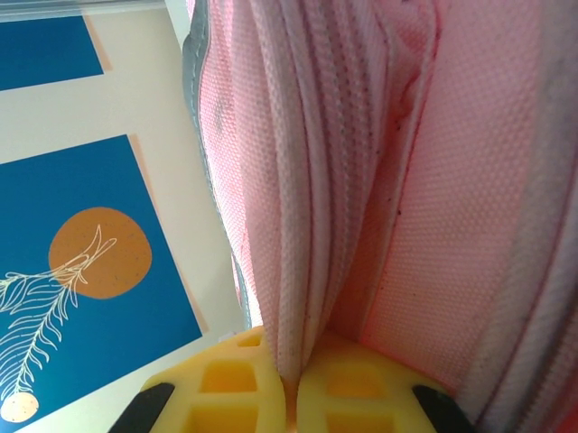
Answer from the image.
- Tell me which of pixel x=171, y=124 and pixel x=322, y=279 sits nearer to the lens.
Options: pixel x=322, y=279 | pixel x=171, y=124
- pixel x=322, y=279
